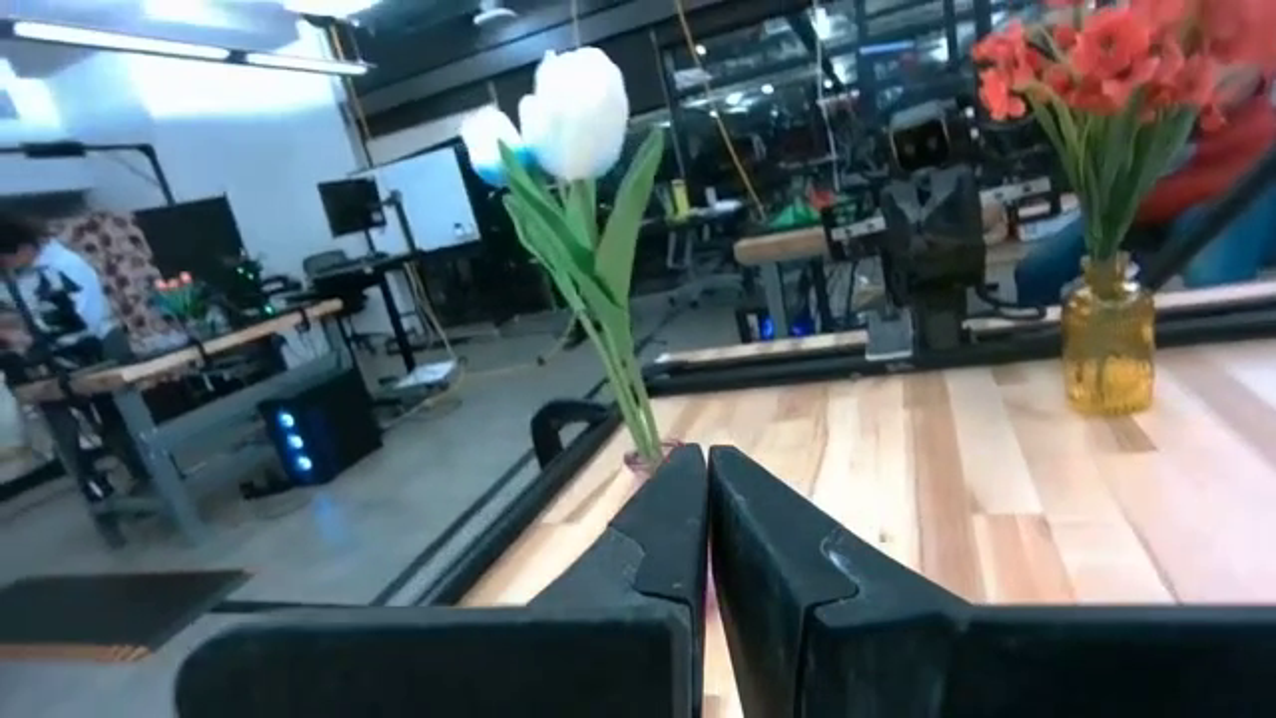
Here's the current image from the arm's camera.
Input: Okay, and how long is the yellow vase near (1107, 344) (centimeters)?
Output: 12.5 cm
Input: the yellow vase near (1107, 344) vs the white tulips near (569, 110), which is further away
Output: The yellow vase
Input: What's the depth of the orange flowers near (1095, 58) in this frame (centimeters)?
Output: 40.8 cm
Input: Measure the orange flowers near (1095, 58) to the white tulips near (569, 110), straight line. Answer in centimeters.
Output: 37.9 cm
